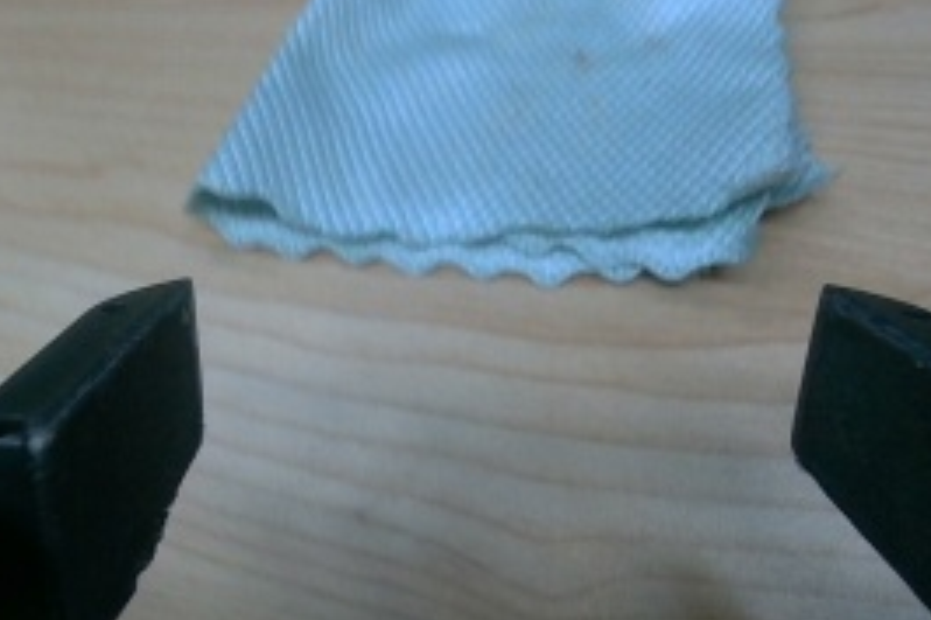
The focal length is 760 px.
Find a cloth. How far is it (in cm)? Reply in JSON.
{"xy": [540, 96], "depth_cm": 18.3}
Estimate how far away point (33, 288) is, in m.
0.167
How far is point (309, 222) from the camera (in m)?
0.162
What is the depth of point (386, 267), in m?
0.160
